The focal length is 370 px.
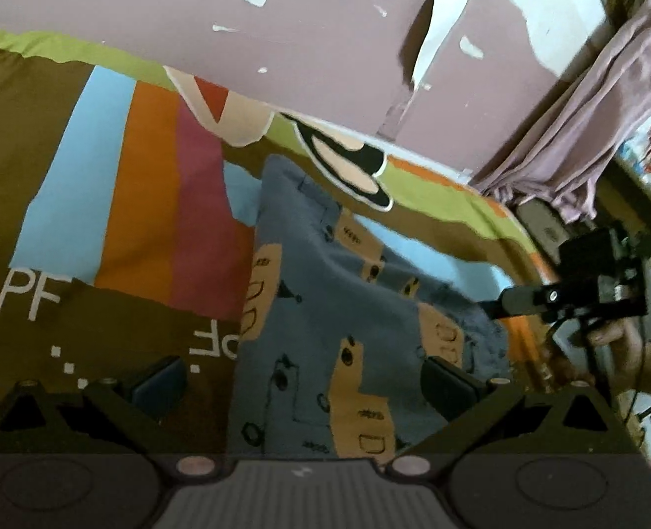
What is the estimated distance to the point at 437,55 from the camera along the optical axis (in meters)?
0.469

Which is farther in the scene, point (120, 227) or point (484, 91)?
point (484, 91)

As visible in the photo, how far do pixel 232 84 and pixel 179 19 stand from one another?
0.361 feet

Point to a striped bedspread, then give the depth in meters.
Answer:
[51,203], 0.144 meters

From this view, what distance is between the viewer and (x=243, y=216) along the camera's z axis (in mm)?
238

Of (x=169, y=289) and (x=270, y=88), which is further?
(x=270, y=88)

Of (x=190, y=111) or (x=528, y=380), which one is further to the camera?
(x=528, y=380)

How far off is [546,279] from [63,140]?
60.9 centimetres

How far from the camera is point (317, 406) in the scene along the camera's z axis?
0.153 metres

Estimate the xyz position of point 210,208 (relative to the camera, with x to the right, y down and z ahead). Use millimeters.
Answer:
(-72, -36, 223)

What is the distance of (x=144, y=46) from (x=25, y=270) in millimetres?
314

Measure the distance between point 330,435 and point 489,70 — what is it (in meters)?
0.626

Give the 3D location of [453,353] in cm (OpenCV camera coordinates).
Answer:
(8.0, 5.5, 21.4)

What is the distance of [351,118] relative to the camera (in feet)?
1.692

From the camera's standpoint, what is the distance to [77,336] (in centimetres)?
12.2

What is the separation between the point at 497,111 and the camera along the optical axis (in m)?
0.618

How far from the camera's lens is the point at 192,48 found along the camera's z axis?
13.37 inches

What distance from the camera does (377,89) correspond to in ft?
1.607
